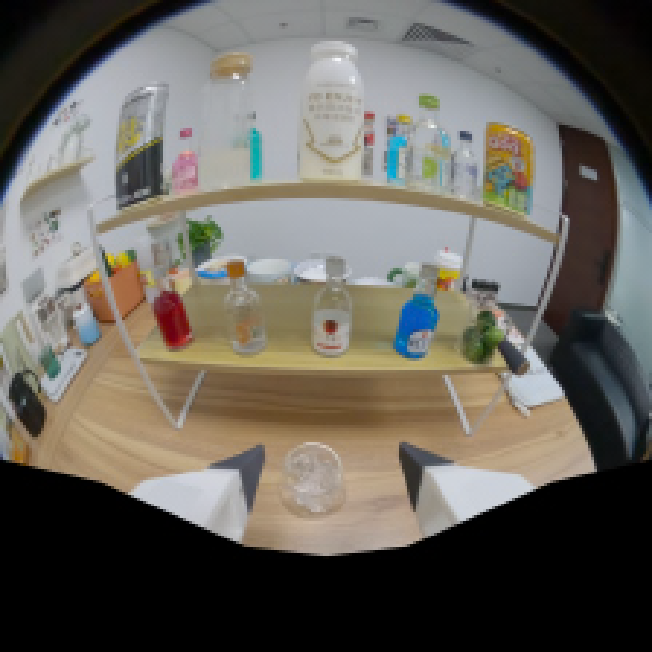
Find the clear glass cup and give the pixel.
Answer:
[312, 478]

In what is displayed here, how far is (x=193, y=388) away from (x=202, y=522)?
0.42 m

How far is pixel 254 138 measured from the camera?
0.753 feet

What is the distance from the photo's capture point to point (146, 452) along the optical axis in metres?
0.29

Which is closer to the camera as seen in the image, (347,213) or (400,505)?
(400,505)

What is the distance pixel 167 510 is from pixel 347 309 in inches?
8.43

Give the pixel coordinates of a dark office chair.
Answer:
[603, 382]

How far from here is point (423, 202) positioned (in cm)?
15.9

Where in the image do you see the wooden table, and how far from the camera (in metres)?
[146,429], 0.328 metres

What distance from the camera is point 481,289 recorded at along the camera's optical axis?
67.4 centimetres

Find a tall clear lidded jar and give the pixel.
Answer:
[225,123]

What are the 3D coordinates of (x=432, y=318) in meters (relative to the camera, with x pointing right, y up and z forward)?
(0.106, 0.009, 0.238)

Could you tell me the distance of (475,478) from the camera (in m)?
0.07

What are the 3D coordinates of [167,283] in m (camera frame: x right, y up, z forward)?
(-0.171, 0.047, 0.233)

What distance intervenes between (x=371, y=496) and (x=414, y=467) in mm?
236

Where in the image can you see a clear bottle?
(243, 315)

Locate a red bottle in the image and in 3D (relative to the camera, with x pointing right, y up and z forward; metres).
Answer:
[173,315], at (-0.167, 0.013, 0.242)

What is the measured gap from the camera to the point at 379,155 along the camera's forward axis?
157.6cm

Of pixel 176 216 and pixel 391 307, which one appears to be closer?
pixel 391 307

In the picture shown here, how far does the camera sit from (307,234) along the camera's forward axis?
195.7 centimetres

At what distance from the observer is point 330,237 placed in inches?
77.53

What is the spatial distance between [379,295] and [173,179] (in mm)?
347
